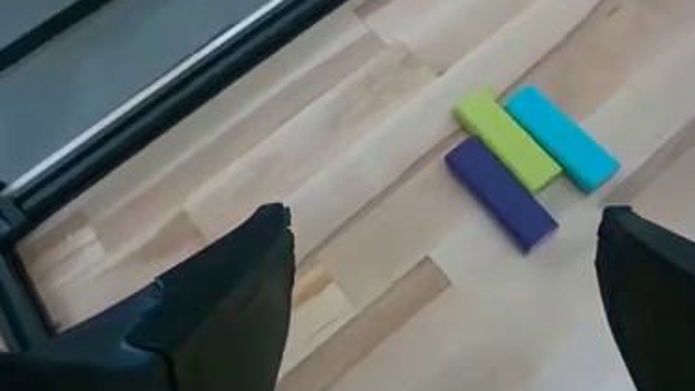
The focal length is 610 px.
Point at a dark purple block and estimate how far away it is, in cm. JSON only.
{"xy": [485, 175], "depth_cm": 36.5}
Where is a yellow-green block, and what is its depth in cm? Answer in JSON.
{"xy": [481, 114], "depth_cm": 38.3}
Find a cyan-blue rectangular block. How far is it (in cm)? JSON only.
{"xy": [587, 164], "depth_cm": 35.9}
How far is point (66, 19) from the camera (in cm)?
162.0
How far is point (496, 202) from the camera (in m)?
0.357
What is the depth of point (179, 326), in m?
0.064
